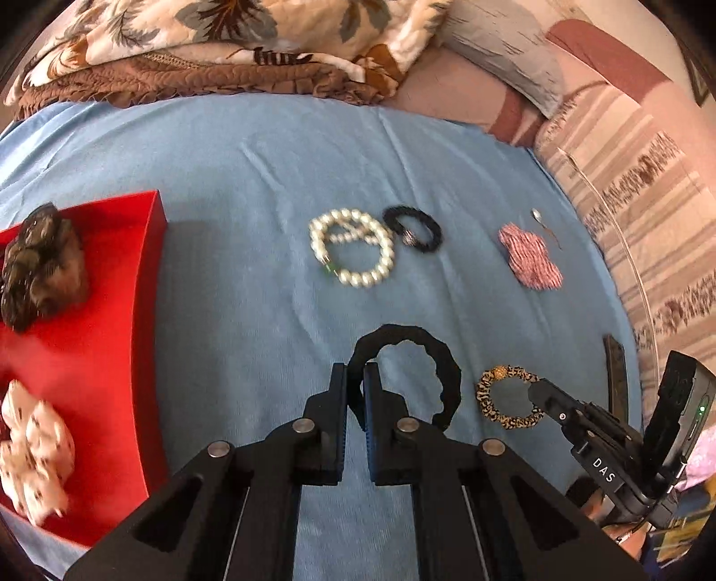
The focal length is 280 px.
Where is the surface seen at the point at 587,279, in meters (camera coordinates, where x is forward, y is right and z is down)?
(0.349, 0.399, -0.036)

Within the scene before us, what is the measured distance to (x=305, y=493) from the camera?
13.3cm

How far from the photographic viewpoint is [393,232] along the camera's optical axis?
0.805ft

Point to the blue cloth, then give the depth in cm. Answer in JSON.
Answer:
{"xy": [269, 148], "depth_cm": 24.8}

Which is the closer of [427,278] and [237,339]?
[237,339]

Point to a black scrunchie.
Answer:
[412, 344]

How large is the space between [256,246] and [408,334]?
0.14 m

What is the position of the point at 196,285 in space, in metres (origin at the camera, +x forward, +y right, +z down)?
(0.169, -0.111, -0.011)

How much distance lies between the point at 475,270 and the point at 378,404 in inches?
8.42

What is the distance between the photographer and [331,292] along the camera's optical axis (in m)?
0.20

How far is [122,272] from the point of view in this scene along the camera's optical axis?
0.482 feet

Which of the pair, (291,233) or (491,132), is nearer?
(291,233)

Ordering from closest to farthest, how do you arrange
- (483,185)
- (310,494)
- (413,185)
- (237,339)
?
(310,494) → (237,339) → (413,185) → (483,185)

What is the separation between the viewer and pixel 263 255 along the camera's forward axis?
7.71 inches

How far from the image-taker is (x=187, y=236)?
0.593 feet

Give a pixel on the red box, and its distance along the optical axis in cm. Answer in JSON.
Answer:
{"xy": [148, 286], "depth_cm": 13.8}

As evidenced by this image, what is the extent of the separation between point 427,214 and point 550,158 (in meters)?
0.48

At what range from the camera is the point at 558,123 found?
0.40m

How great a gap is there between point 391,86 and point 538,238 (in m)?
0.33

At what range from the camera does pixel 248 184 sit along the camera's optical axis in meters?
0.22
